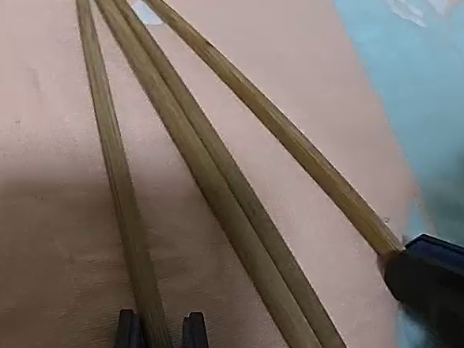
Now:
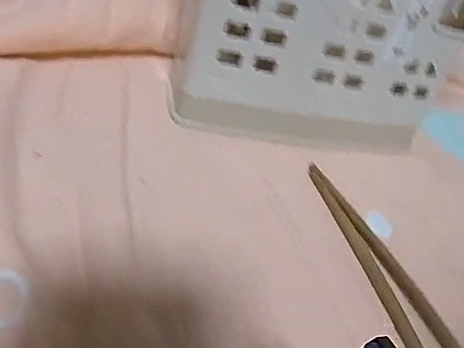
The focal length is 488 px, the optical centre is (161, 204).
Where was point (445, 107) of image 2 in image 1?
out of view
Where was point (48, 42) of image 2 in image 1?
out of view
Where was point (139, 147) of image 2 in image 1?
out of view
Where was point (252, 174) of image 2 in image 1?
out of view
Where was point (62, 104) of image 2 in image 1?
out of view
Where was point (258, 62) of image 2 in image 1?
out of view
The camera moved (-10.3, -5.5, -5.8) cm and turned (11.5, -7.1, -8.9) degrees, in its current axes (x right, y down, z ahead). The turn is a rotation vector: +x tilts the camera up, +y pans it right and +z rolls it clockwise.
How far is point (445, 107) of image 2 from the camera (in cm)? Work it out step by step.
Same point in image 1: out of view, so can't triangulate
Depth ≈ 41.6 cm
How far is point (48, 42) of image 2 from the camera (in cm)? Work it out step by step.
Same point in image 1: out of view, so can't triangulate
Depth ≈ 32.8 cm
